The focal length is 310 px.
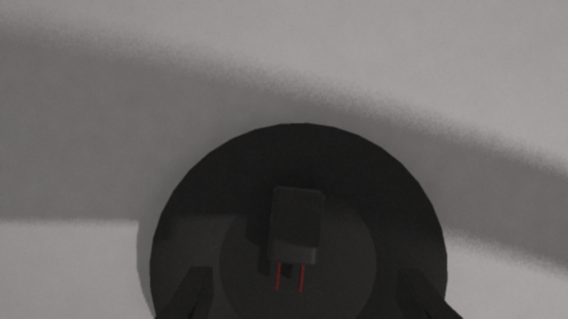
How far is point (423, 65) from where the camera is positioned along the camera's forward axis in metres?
0.18

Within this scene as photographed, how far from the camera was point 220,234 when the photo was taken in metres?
0.18

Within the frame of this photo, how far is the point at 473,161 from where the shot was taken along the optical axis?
0.606 feet

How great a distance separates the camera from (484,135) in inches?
7.27

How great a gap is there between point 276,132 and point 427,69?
97 millimetres

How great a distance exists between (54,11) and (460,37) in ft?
0.78

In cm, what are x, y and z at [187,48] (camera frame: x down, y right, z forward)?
(-6.5, -5.6, 18.3)

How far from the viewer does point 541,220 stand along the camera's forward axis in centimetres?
18.6

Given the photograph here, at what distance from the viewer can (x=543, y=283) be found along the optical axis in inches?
7.33

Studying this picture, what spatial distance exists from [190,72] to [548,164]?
0.22 m

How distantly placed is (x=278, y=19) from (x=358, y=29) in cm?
4.7

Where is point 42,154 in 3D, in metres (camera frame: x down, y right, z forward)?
(-0.003, -0.141, 0.183)

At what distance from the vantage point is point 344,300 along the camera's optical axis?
0.18m

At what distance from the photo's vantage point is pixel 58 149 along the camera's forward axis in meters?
0.18

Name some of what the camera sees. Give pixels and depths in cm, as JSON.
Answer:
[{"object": "plate", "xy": [354, 234], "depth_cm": 18.1}]
